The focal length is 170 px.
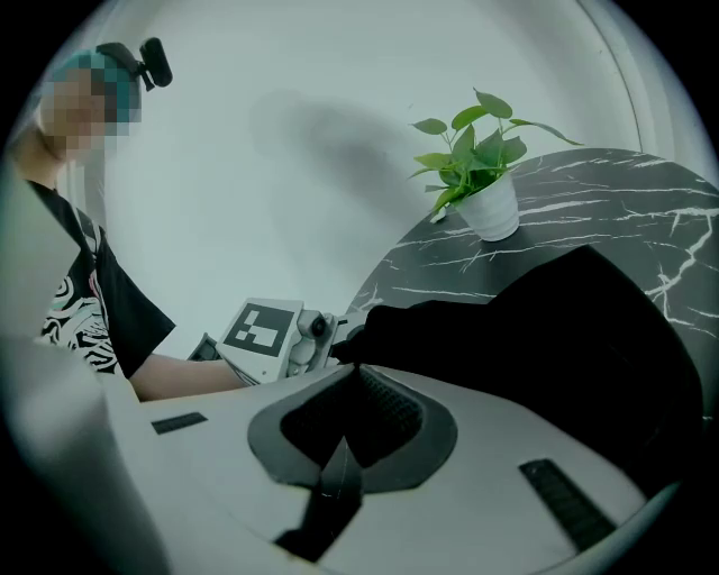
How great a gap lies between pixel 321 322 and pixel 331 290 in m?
0.498

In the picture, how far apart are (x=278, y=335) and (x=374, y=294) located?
12.40 inches

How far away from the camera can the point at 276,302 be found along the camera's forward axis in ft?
0.534

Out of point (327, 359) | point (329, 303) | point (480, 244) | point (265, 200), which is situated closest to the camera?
point (327, 359)

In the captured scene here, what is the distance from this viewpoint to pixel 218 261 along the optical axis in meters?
0.615

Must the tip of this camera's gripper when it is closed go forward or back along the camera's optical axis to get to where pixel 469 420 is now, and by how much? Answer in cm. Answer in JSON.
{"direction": "back", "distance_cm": 5.8}

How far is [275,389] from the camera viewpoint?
0.227ft

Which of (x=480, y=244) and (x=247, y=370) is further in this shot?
(x=480, y=244)

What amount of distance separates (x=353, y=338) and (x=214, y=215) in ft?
2.405

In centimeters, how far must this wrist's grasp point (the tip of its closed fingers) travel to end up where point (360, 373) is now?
1.0

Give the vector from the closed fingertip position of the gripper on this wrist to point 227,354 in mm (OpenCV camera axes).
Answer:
(-99, 2, 6)

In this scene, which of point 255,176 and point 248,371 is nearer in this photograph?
point 248,371

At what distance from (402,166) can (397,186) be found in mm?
62

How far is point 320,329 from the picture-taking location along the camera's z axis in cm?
16.0

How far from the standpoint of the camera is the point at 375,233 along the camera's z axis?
1.770 feet

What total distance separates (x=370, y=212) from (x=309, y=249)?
243 mm

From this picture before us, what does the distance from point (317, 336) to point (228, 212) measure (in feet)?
2.134

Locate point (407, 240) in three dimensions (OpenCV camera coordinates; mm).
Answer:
(150, -139, 499)

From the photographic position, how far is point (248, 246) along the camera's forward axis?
581 millimetres

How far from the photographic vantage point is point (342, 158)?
1.402 ft

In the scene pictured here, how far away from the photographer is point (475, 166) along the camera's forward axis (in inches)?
5.83

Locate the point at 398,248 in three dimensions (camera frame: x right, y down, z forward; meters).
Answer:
(0.124, -0.116, 0.510)

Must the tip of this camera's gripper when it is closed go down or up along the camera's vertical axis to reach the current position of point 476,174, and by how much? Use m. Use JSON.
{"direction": "up", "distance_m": 0.201}

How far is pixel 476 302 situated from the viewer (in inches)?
7.82

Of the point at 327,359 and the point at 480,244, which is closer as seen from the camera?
the point at 327,359

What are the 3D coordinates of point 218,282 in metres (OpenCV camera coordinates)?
(-0.653, -0.018, 0.665)

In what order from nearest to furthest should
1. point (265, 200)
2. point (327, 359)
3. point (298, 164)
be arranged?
point (327, 359) → point (298, 164) → point (265, 200)
